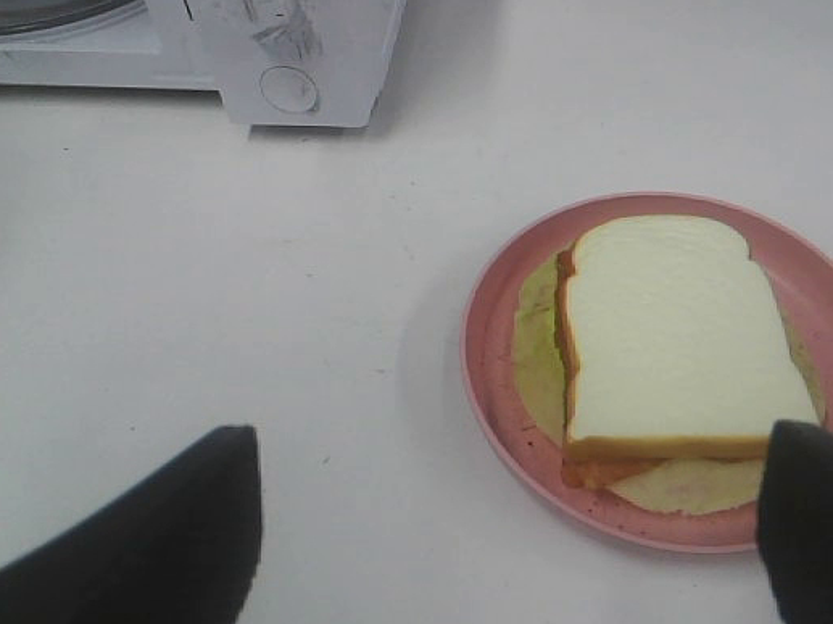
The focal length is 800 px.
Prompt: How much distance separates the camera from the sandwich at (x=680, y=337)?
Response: 14.7 in

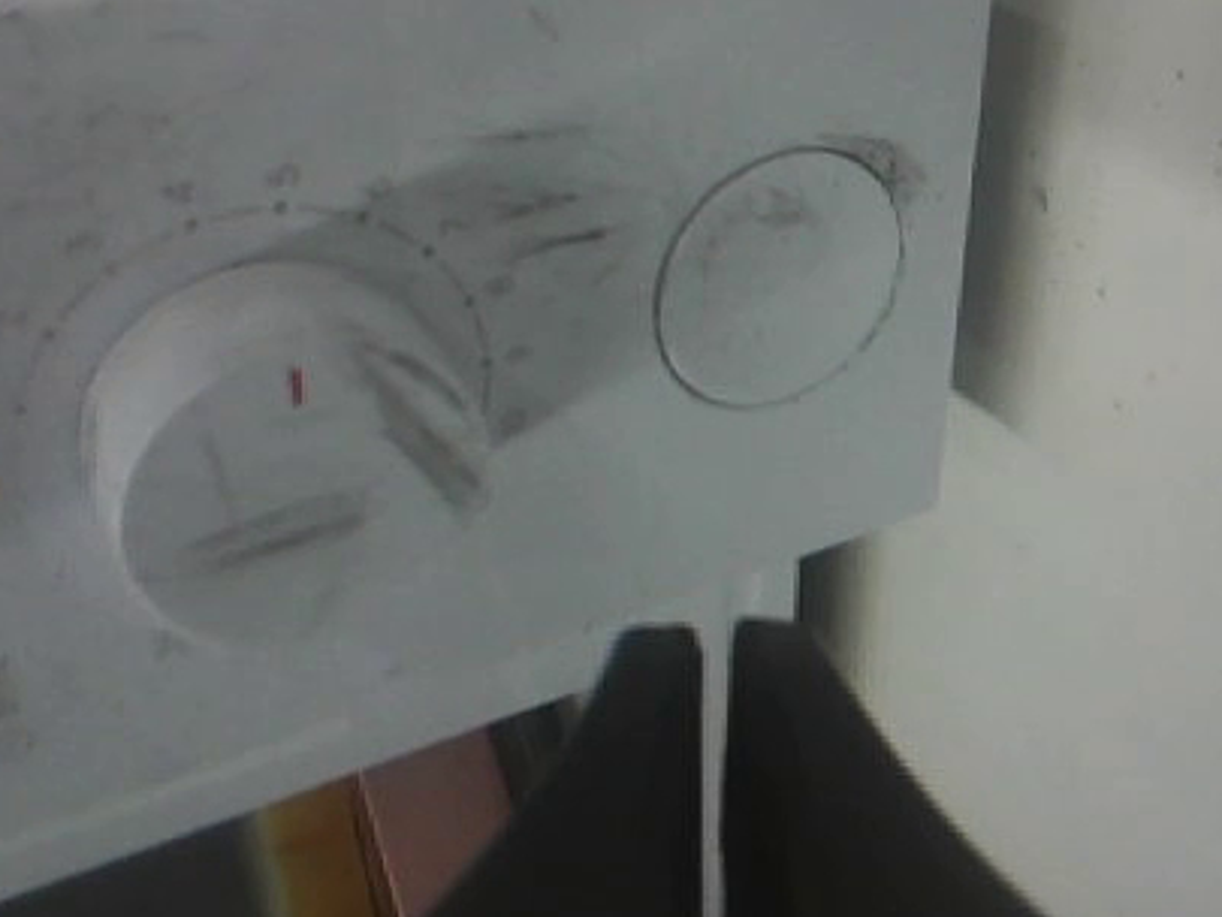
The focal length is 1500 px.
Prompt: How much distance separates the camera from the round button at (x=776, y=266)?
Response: 7.1 in

